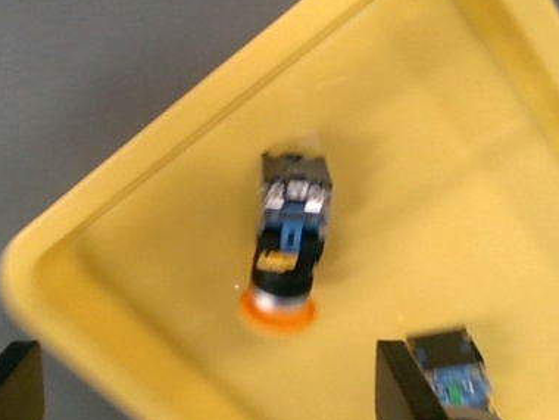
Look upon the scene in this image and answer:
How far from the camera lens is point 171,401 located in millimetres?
307

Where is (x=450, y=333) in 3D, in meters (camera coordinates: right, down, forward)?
(0.090, 0.065, 0.315)

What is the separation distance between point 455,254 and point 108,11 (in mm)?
204

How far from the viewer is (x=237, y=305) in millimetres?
307

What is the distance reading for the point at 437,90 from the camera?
256 mm

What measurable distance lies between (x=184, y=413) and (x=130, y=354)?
45 mm

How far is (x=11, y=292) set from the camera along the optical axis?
259 mm

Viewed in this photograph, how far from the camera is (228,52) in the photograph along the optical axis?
0.245 m

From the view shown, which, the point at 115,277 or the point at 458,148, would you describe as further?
the point at 115,277

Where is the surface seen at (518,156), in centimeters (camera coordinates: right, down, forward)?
(11.1, -2.5, 27.4)

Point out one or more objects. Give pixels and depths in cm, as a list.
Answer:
- tray [467, 99]: 25.9 cm

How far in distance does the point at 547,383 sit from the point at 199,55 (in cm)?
26.7

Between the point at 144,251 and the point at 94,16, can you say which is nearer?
the point at 94,16

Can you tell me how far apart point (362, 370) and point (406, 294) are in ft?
0.181

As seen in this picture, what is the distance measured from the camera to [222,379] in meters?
0.330

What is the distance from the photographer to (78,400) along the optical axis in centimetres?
33.8

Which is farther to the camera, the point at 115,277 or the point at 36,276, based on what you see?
the point at 115,277

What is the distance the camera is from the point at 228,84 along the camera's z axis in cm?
22.3
